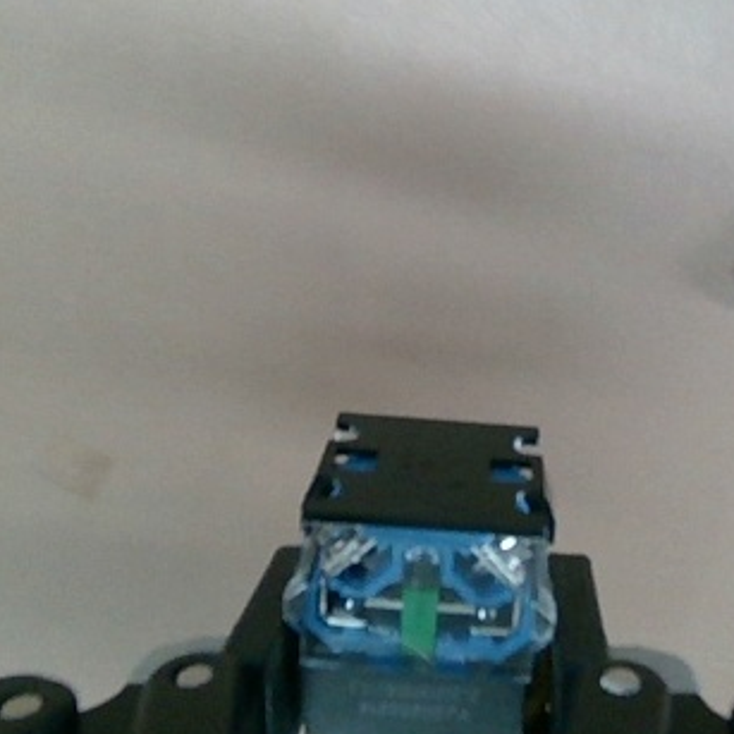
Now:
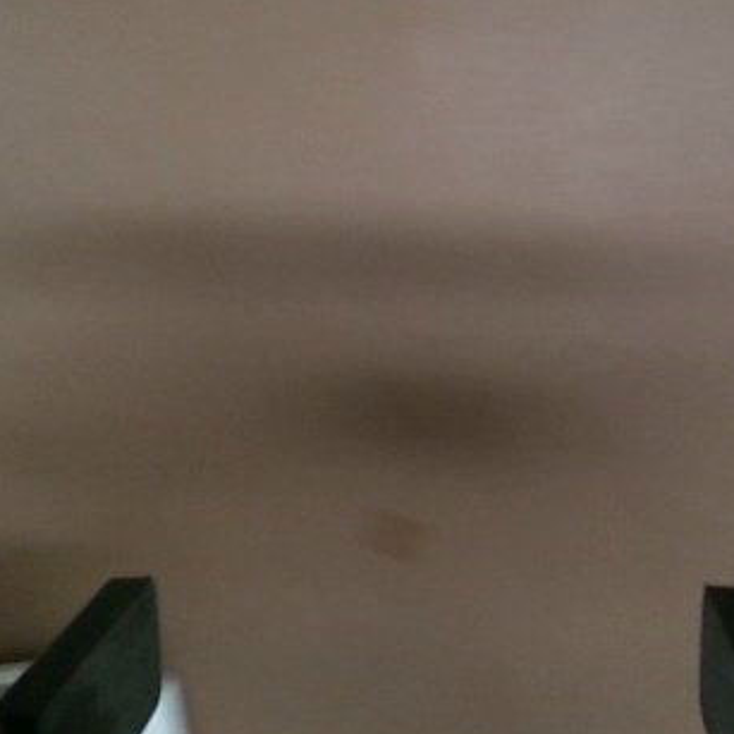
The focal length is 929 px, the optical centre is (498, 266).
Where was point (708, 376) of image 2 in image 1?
[484, 339]
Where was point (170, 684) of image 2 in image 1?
out of view
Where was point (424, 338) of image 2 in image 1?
[133, 231]
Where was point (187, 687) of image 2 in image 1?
out of view
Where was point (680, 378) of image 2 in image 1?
[448, 336]
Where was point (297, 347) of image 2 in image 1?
out of view
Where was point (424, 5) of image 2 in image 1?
out of view
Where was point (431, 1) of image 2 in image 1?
out of view
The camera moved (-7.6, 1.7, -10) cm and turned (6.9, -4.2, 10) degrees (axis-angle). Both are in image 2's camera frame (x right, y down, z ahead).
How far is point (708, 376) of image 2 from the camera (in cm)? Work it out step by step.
Match in image 1: (484, 339)
Lens distortion: small
With the camera's turn undone = (484, 339) rotated by (-6.9, 4.2, -10) degrees = (575, 448)
Disparity in x = 575 − 708 = -133 px
Pixels from centre = 575 − 498 = 77 px
Depth = (focal length × move right − pixels from centre × move ahead) ÷ disparity = (929 × (-7.6) − 77 × (-10)) ÷ (-133) = (-7060.4 − (-770)) ÷ (-133) = -6290.4 ÷ (-133) = 47.3 cm
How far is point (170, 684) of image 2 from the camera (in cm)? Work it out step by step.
Match in image 1: out of view, so can't triangulate
Depth ≈ 49.8 cm
